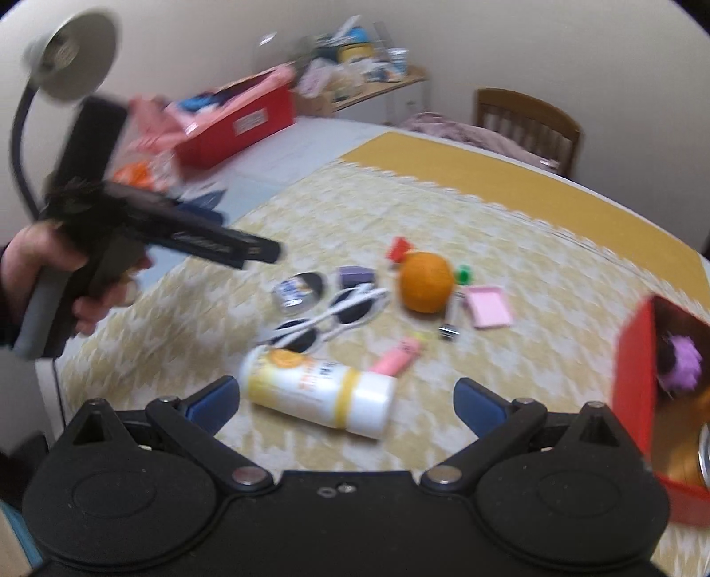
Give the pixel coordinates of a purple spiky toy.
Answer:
(684,362)

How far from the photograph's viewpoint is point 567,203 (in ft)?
1.34

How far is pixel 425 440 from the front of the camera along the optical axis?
220 mm

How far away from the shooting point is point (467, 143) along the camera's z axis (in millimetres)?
920

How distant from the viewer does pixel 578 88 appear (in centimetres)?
72.2

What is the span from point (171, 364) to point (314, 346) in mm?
142

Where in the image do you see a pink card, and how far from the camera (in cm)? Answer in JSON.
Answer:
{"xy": [488, 306], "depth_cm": 29.1}

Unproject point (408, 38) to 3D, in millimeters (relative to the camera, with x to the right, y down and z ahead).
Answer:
(229, -1007, 943)

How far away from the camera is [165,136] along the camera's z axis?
0.48 m

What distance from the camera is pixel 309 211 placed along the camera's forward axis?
43.0 cm

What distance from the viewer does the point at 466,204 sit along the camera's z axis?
0.41m

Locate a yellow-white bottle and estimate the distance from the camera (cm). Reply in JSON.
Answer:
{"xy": [320, 392], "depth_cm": 20.7}

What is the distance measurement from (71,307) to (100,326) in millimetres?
180

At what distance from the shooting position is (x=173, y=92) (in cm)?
60.4

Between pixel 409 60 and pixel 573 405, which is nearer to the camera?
pixel 573 405

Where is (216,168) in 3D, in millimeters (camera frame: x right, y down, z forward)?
(-265, -270, 589)

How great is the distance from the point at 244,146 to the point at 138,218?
0.58m

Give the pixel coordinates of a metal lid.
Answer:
[705,452]

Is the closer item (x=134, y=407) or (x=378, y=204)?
(x=134, y=407)

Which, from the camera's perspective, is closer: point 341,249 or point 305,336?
point 305,336

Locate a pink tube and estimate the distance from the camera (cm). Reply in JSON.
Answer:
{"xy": [394, 357], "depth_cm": 25.6}

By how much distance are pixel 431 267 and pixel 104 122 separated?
10.12 inches
